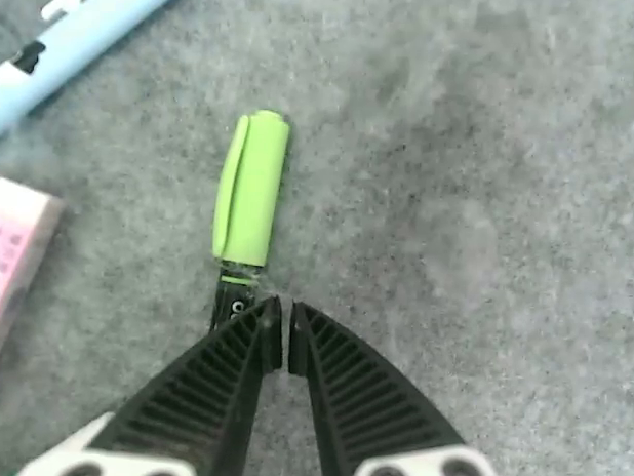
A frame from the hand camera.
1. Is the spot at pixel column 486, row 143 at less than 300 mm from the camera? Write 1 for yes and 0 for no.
1
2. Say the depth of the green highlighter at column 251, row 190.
120 mm
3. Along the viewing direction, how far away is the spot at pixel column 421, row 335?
142 mm
